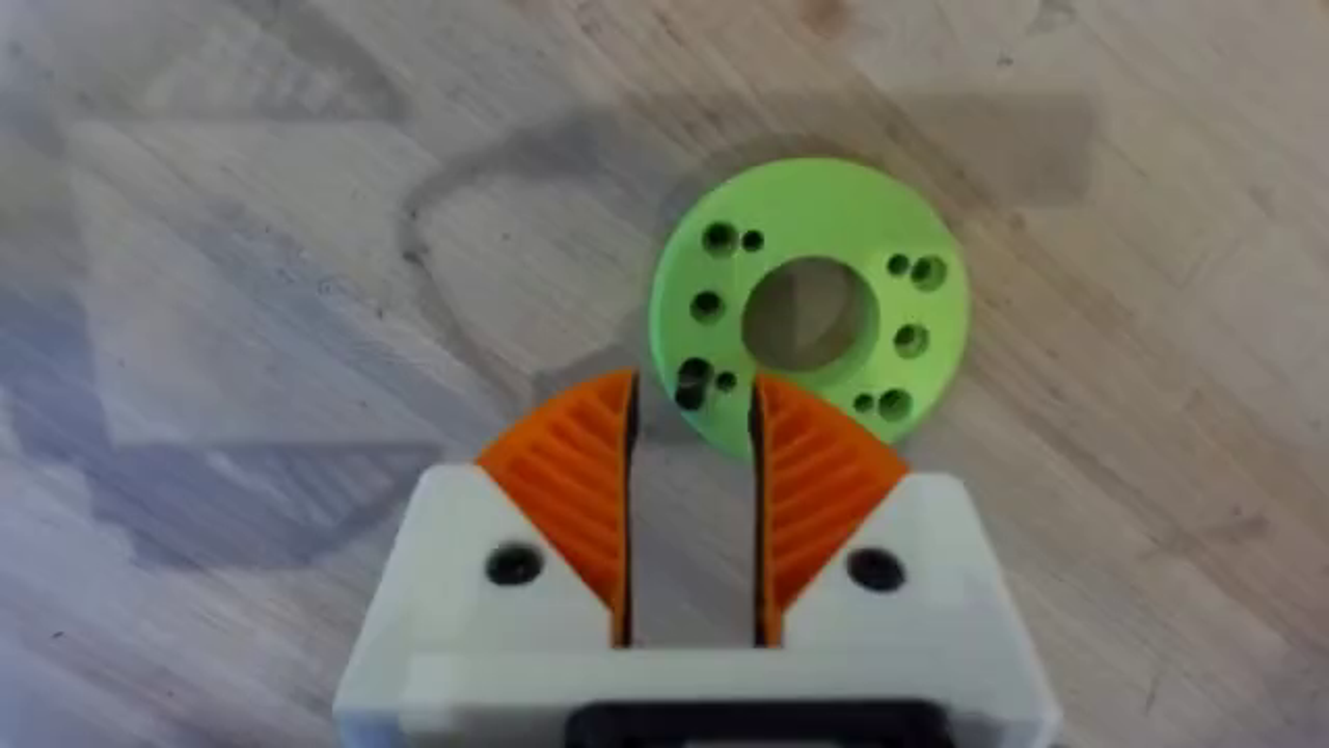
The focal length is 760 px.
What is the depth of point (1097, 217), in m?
0.220
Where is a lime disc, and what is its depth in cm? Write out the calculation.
Position in the image: (819, 208)
Endpoints: (649, 317), (967, 290)
Size in pixels = √((967 - 649)² + (317 - 290)²) = 319 px
Physical size ≈ 8.6 cm
Depth = focal length · physical size / size in pixels = 760 · 8.6 / 319 = 20.5 cm
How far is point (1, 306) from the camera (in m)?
0.225
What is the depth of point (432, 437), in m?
0.236
